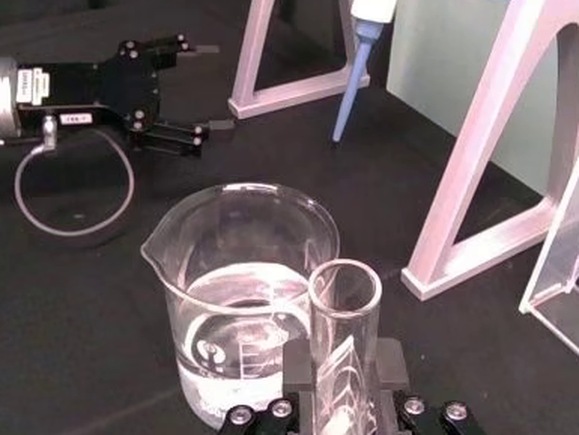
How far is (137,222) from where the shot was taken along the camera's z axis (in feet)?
1.585

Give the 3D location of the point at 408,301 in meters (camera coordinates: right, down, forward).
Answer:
(0.086, 0.060, 0.432)

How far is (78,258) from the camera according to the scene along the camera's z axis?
0.451 m

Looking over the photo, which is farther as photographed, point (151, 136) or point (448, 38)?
point (448, 38)

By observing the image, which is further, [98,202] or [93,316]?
[98,202]

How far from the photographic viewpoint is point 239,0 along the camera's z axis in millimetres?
845

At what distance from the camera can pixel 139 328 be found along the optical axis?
40.6 cm

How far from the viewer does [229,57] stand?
2.327 ft

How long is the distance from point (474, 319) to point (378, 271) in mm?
78

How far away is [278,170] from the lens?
1.789ft

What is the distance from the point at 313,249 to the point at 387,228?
16.9cm

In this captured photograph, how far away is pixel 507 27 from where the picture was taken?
0.326 m

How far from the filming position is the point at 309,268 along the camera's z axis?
0.349m

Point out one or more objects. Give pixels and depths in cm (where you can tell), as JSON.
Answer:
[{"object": "beaker", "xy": [241, 300]}, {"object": "test tube", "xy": [342, 361], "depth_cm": 14.7}]

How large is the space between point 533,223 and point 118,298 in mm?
326

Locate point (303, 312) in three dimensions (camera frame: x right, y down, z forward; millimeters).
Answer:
(6, 43, 273)

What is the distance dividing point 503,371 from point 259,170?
268mm
